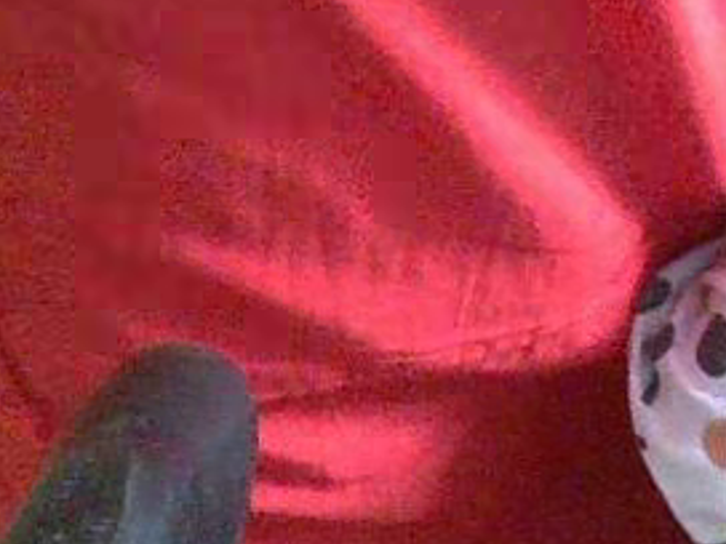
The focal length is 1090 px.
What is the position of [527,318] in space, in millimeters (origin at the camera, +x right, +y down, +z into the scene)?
(50, 15, 329)

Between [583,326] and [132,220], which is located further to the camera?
[583,326]

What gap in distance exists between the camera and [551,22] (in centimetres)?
23.6

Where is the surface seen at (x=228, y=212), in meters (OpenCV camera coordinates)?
(-0.031, -0.013, 0.246)

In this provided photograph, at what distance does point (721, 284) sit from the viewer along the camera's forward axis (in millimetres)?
363

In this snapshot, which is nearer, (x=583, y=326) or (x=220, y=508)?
(x=220, y=508)

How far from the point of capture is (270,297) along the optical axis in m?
0.27

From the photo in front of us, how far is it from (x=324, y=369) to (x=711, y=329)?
5.56 inches

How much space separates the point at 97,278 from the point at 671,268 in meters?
0.22

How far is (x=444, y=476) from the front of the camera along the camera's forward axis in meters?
0.38

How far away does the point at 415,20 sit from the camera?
217mm

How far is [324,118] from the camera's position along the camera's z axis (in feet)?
0.76

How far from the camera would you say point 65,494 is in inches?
2.81

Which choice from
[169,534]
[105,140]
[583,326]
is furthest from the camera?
[583,326]

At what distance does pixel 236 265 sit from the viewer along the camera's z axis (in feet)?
0.85

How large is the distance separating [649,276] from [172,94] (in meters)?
0.22

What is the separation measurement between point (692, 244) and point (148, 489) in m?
0.35

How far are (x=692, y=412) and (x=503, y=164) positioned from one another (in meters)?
0.14

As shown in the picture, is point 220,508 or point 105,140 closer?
point 220,508

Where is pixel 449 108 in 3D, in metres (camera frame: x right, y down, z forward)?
(0.019, -0.036, 0.240)

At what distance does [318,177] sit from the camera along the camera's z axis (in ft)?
0.81

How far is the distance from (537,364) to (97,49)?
0.20 m

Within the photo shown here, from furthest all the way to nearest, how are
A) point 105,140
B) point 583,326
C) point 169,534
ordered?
1. point 583,326
2. point 105,140
3. point 169,534
